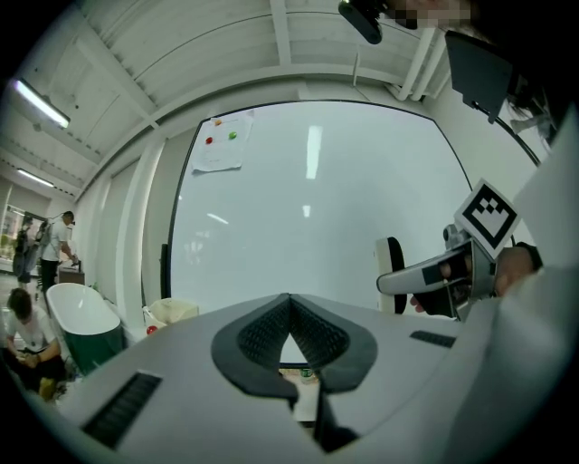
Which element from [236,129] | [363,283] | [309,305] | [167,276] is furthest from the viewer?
[236,129]

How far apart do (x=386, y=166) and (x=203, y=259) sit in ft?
2.024

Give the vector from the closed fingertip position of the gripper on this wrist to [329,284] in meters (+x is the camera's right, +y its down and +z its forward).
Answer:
(0.084, 0.073, 0.192)

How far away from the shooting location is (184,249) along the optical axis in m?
0.351

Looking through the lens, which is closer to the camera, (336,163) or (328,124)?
(336,163)

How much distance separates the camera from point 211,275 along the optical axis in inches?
12.94

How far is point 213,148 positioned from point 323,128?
40.6 cm

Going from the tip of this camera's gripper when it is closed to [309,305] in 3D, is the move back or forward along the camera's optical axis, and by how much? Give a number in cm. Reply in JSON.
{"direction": "back", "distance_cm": 2.7}

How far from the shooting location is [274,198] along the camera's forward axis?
1.175 ft

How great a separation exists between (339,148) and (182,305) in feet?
2.159

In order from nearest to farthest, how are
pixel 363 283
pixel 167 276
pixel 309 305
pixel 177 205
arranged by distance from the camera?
pixel 309 305
pixel 363 283
pixel 167 276
pixel 177 205

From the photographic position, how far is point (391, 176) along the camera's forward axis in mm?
349

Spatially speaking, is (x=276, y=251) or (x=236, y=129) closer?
(x=276, y=251)

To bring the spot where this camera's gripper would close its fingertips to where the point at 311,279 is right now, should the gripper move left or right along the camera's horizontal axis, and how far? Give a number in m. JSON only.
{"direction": "right", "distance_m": 0.041}

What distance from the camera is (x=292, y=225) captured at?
33.9 cm

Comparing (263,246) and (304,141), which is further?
(304,141)

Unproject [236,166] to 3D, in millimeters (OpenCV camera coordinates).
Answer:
(-170, -201, 392)

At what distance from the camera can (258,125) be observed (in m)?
0.431

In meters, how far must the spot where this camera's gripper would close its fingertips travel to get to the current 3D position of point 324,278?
0.217

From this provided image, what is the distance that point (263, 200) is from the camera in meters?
0.360

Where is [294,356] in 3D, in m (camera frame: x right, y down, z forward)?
(0.010, 0.313, 0.267)

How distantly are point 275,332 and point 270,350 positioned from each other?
0.013 m

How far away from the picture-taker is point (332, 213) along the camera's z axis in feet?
1.107

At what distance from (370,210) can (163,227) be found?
156.4cm

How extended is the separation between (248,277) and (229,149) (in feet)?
1.382

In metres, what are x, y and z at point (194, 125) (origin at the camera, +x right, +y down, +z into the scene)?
(-1.185, -1.298, 1.243)

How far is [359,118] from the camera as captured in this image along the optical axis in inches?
16.22
